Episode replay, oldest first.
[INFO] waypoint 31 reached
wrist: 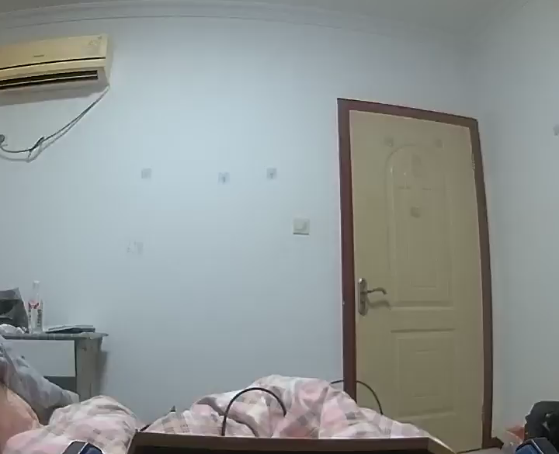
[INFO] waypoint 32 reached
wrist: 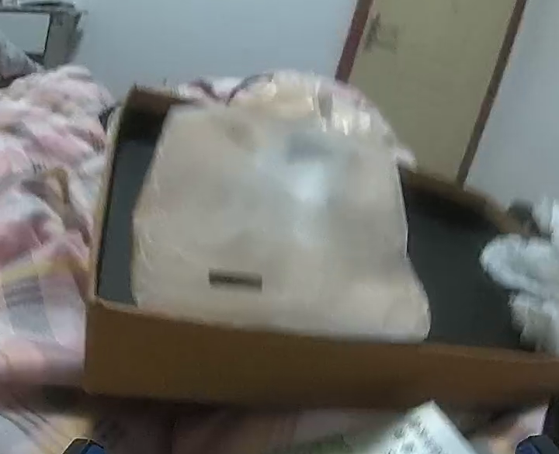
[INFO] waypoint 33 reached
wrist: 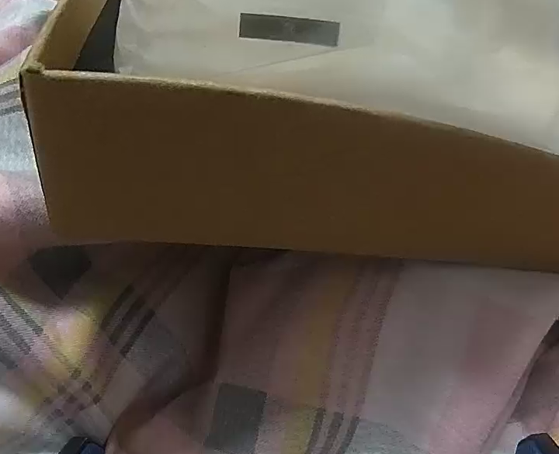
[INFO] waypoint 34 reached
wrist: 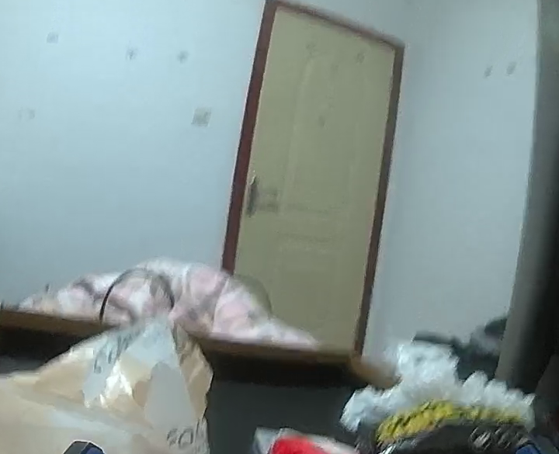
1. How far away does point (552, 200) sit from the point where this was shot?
around 1.22 m
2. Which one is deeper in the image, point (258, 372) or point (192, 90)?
point (192, 90)
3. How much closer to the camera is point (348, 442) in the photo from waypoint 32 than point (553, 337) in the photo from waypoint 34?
1.05 m
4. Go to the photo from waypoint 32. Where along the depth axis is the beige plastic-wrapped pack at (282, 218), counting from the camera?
around 0.13 m
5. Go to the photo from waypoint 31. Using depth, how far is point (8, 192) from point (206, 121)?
around 1.10 m
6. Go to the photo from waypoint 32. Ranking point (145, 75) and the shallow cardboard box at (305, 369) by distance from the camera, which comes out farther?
point (145, 75)
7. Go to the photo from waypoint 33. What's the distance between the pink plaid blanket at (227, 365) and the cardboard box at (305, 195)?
around 0.04 m
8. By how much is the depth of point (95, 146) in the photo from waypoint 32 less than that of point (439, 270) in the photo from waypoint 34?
1.83 m
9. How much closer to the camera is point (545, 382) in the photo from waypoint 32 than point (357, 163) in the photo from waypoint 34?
2.45 m
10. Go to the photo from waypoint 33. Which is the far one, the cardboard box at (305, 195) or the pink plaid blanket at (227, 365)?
the pink plaid blanket
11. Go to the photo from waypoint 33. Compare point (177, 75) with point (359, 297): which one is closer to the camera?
point (177, 75)
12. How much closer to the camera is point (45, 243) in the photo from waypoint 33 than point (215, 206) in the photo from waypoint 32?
0.04 m
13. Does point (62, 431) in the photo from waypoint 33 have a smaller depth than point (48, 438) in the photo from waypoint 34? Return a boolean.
true
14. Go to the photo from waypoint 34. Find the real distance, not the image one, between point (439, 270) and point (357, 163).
around 0.77 m
